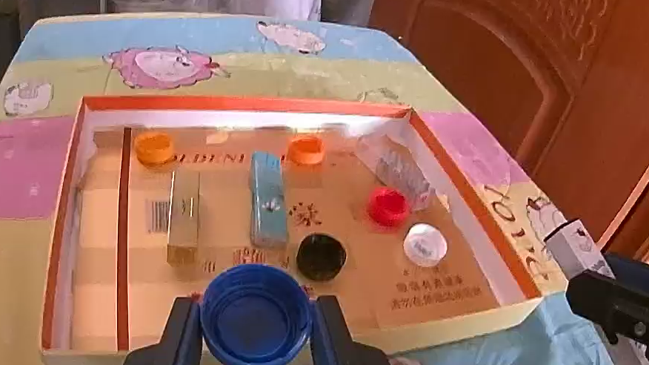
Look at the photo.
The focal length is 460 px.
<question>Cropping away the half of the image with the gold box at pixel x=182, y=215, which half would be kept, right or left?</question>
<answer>right</answer>
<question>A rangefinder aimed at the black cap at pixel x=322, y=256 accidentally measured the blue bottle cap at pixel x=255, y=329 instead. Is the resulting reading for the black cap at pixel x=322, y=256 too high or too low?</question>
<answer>too low</answer>
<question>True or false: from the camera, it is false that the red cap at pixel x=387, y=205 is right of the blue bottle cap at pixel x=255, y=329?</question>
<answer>false</answer>
